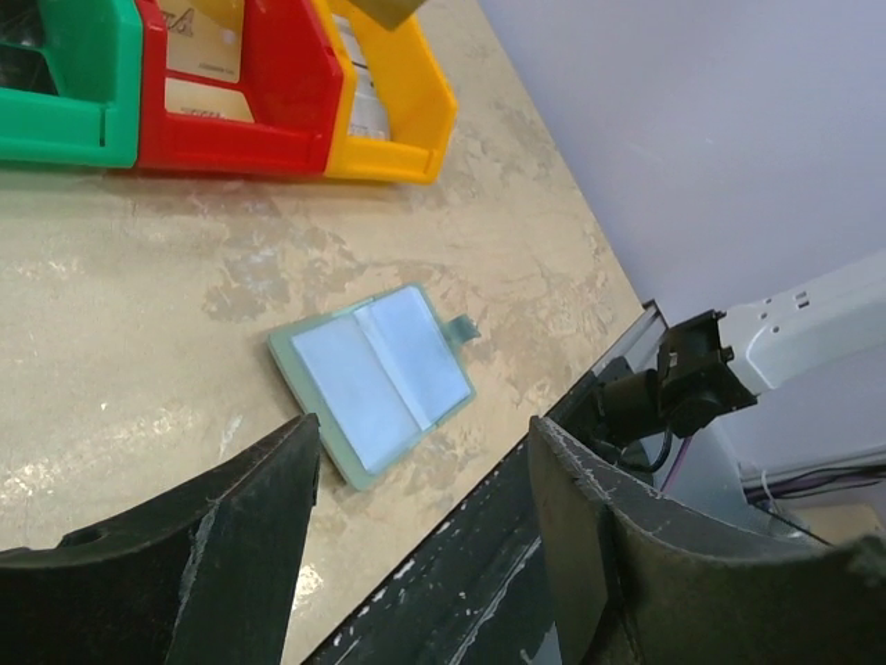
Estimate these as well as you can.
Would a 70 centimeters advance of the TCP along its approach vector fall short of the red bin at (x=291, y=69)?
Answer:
No
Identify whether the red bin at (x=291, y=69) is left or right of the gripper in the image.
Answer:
Left
